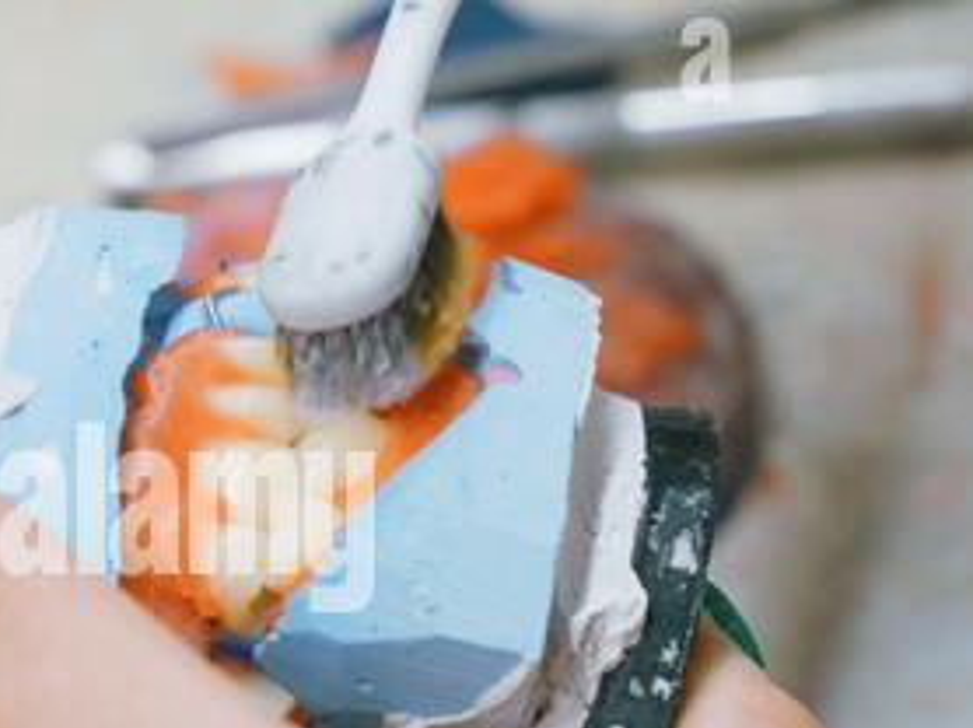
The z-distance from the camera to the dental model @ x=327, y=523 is twenty-eight centimetres.
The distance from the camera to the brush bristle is twenty-nine centimetres.
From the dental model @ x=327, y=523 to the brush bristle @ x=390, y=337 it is two centimetres.
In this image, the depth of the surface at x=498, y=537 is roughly twenty-eight centimetres.
